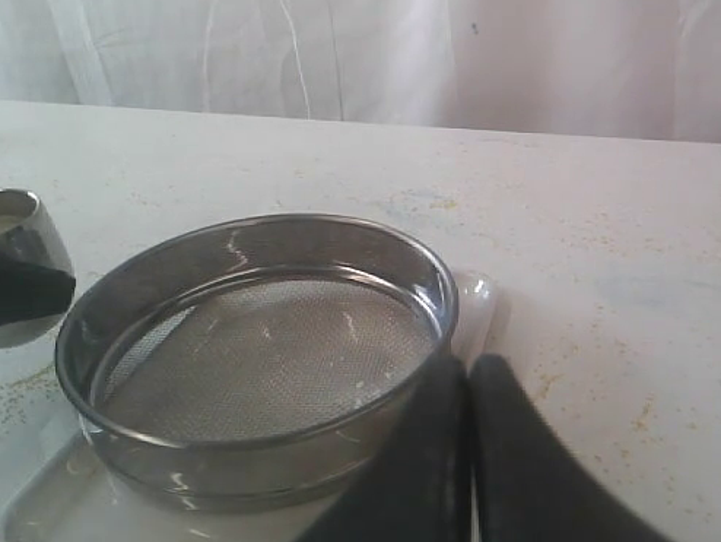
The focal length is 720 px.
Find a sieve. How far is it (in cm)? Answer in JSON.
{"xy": [237, 367], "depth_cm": 42.2}
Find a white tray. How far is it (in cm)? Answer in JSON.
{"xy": [73, 528], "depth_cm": 33.1}
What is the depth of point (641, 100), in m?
0.77
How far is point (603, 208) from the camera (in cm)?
59.1
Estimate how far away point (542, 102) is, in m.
0.80
